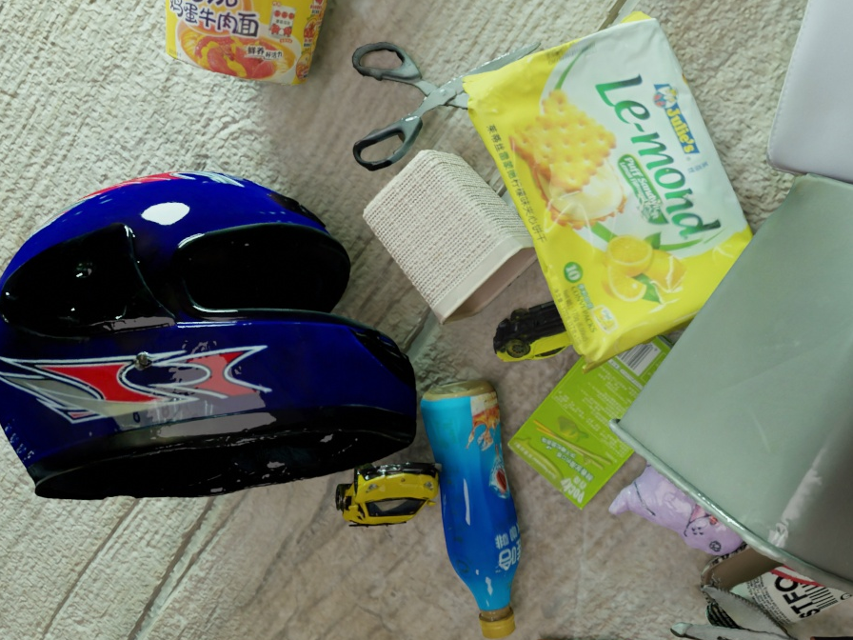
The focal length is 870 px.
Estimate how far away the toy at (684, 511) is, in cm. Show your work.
Opposite edges: (633, 480), (727, 554)
Actual size ≈ 9.7 cm
Size in pixels = √((727 − 633)² + (554 − 480)²) = 120 px
Distance from the camera = focal length × actual size ÷ size in pixels = 870 × 9.7 ÷ 120 = 70.3 cm
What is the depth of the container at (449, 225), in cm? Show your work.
Opposite edges: (396, 174), (502, 290)
Actual size ≈ 12.5 cm
Size in pixels = √((502 − 396)² + (290 − 174)²) = 157 px
Distance from the camera = focal length × actual size ÷ size in pixels = 870 × 12.5 ÷ 157 = 69.3 cm
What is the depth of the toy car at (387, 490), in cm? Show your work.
Opposite edges: (335, 499), (439, 490)
Actual size ≈ 8.7 cm
Size in pixels = √((439 − 335)² + (499 − 490)²) = 104 px
Distance from the camera = focal length × actual size ÷ size in pixels = 870 × 8.7 ÷ 104 = 72.8 cm
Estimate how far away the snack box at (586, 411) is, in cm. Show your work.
Opposite edges: (664, 337), (544, 478)
Actual size ≈ 15.3 cm
Size in pixels = √((664 − 544)² + (478 − 337)²) = 185 px
Distance from the camera = focal length × actual size ÷ size in pixels = 870 × 15.3 ÷ 185 = 72.0 cm
